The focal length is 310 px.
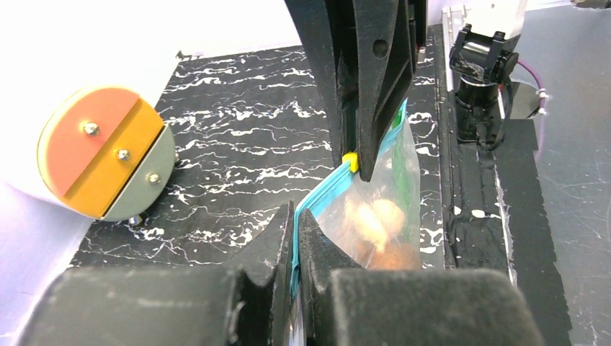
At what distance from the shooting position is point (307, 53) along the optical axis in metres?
0.17

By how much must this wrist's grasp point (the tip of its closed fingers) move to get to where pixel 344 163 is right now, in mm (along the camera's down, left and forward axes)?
(-26, -28, 32)

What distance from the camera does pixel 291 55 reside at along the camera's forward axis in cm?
78.8

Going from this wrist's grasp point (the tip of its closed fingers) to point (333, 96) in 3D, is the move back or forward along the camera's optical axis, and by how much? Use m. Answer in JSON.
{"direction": "forward", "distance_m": 0.029}

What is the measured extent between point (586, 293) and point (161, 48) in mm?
1038

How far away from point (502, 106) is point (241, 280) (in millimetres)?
628

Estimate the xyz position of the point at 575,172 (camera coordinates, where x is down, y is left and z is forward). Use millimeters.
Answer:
(-5, -400, 447)

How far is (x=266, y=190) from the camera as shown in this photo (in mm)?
585

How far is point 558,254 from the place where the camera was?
399 mm

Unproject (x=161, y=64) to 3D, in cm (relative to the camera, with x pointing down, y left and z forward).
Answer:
(-32.0, 39.9, 88.9)

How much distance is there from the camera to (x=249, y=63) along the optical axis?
82.0 centimetres

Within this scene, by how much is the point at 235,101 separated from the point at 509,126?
567 millimetres

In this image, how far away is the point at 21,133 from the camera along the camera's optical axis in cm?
46.7

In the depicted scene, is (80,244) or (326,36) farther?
(80,244)

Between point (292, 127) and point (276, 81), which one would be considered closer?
point (292, 127)

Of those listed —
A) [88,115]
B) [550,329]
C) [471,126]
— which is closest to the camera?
[550,329]

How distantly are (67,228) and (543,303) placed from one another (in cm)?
82.6

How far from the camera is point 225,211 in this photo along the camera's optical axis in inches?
23.05

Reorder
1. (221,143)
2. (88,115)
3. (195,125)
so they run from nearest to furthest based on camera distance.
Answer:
(88,115), (221,143), (195,125)

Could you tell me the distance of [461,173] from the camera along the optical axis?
0.50 m

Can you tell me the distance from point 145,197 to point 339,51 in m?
0.54

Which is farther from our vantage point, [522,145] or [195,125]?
[195,125]

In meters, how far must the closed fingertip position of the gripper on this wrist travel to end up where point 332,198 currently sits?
0.03

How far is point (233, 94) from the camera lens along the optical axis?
77.1 centimetres

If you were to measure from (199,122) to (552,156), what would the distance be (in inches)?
27.29

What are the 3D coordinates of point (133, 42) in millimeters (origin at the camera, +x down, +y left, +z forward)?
(-348, 432, 801)

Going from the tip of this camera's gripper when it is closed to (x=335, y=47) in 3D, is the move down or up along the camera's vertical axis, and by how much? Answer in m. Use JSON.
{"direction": "up", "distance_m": 0.088}
